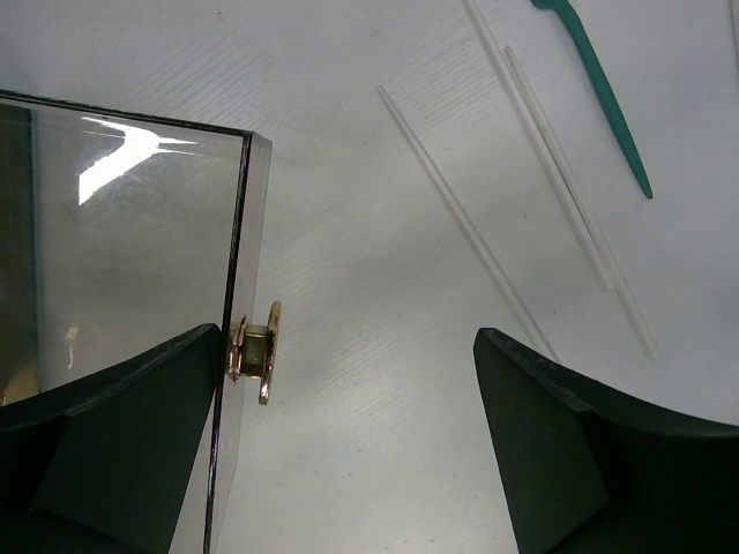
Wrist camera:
does the camera sit more than 0.4 metres from the surface at column 16, row 115
(a) Yes (b) No
-> b
So how far away from us is the surface at column 479, row 278 in this picture?
(a) 0.170 metres (b) 0.289 metres
-> b
What depth does the camera see the surface at column 336, row 410 at?
(a) 0.307 metres (b) 0.213 metres
-> a
Where along the depth axis is the surface at column 679, row 277, counting from the camera?
(a) 0.299 metres (b) 0.156 metres
-> a
Measured from the camera, is the surface at column 142, row 406 farther than the surface at column 605, row 135?
(a) No (b) Yes
-> a
